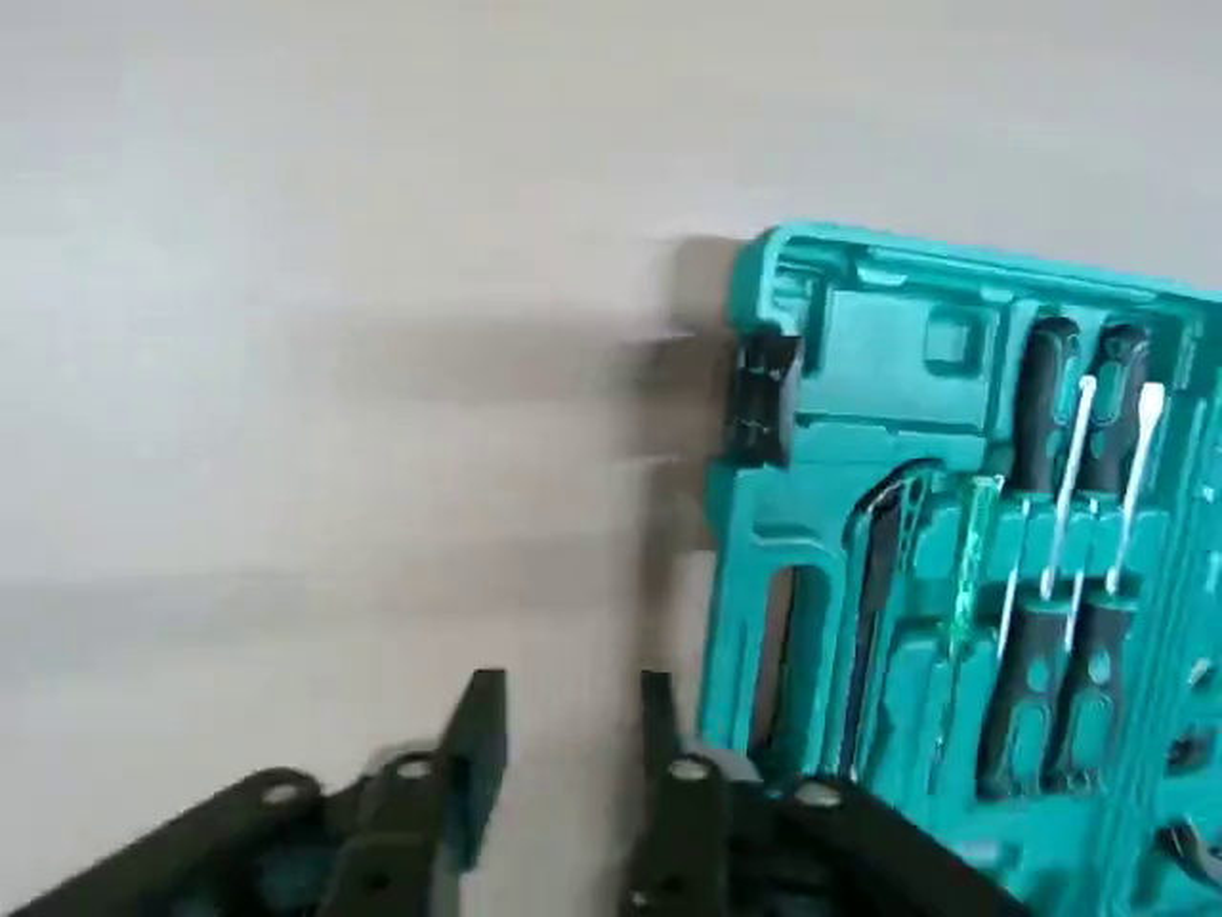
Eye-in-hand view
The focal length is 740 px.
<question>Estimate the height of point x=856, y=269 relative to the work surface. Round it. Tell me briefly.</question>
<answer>Its height is 3 centimeters.</answer>
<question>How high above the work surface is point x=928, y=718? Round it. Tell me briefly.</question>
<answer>Its height is 3 centimeters.</answer>
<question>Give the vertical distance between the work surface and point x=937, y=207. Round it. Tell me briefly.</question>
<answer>Its height is 0 centimeters.</answer>
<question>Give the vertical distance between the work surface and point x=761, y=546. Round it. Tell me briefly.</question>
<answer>Its height is 4 centimeters.</answer>
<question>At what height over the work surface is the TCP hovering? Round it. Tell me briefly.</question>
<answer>I'd estimate 14 centimeters.</answer>
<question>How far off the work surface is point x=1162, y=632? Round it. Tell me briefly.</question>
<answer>It's 3 centimeters up.</answer>
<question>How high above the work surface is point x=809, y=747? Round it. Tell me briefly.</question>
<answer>Its height is 3 centimeters.</answer>
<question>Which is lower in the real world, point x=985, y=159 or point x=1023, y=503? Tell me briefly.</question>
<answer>Point x=985, y=159 is lower.</answer>
